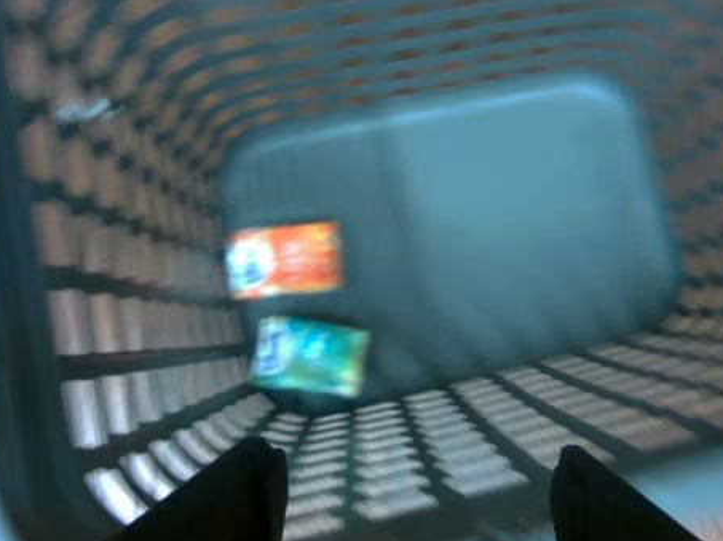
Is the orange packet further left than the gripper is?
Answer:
yep
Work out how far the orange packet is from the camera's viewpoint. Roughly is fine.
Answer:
38 cm
